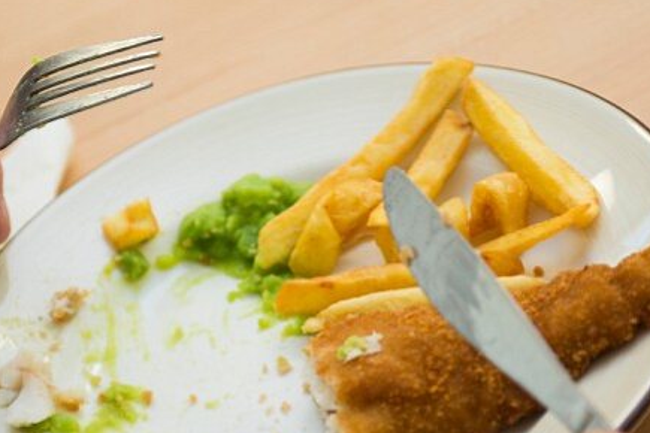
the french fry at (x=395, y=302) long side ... 0.086m.
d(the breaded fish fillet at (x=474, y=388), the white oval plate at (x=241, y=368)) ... 0.110m.
